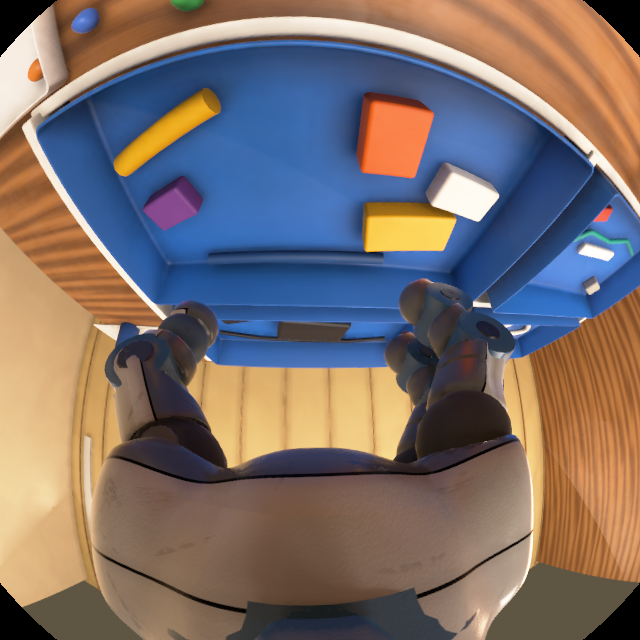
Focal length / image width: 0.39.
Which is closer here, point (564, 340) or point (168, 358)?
point (168, 358)

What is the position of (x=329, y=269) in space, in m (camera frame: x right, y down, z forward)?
(0.013, -0.068, 0.332)

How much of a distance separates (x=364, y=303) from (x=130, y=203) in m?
0.314

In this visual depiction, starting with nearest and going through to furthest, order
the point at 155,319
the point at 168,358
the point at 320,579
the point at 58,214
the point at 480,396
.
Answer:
the point at 320,579, the point at 480,396, the point at 168,358, the point at 58,214, the point at 155,319

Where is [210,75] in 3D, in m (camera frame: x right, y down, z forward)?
(-0.083, -0.185, 0.110)

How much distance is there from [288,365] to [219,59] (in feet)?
1.862

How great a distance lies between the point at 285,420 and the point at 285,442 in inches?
4.12

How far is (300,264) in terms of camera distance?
33.2cm

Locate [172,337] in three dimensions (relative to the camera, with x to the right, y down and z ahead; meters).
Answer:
(-0.054, 0.006, 0.080)

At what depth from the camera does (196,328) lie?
0.302 feet

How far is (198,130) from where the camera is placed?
154mm

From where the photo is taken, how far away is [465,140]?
16.0 cm

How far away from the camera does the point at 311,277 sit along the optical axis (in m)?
0.324

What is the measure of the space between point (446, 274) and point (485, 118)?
24.7 cm

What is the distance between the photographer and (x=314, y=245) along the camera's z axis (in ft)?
1.004

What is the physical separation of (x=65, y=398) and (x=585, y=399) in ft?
10.097

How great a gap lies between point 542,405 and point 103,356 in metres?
2.869

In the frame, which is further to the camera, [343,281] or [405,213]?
[343,281]

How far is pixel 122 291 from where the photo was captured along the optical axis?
431 millimetres

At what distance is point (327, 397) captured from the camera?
3.810ft

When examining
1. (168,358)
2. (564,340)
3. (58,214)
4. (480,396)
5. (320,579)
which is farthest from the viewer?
(564,340)

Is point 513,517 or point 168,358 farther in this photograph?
point 168,358

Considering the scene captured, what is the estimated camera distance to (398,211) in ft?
0.751
